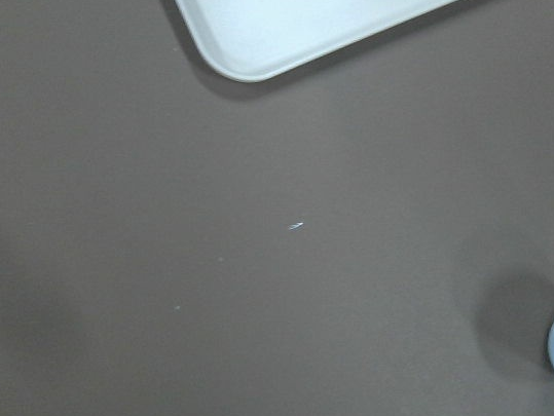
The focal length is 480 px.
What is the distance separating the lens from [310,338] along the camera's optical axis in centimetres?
30.4

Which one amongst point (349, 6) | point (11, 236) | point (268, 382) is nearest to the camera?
point (11, 236)

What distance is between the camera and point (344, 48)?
0.329 m

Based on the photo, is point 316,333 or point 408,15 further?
point 408,15

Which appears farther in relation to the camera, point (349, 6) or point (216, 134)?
point (349, 6)

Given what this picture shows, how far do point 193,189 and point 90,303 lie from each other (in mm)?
89

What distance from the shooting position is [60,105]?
0.283 m

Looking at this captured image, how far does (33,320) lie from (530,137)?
0.359 m

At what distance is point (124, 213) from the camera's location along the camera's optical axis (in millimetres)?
285

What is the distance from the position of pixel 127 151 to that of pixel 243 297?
0.372 ft

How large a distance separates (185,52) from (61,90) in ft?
0.256

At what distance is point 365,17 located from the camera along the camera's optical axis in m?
0.332

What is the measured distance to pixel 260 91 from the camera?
0.312 meters

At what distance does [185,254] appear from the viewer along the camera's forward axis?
0.291m

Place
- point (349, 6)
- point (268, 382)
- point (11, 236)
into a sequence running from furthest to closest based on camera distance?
point (349, 6) → point (268, 382) → point (11, 236)

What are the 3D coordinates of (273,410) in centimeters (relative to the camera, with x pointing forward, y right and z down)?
(29.4, -0.2, 12.5)

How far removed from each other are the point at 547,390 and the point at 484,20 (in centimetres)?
27.6

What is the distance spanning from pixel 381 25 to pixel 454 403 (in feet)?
0.867

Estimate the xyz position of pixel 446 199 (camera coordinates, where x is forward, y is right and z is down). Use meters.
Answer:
(0.336, 0.119, -0.006)

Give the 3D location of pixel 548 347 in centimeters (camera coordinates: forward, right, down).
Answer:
(34.4, 19.7, 10.1)

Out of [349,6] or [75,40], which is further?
[349,6]

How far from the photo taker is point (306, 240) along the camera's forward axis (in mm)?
310

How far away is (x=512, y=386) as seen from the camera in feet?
1.095
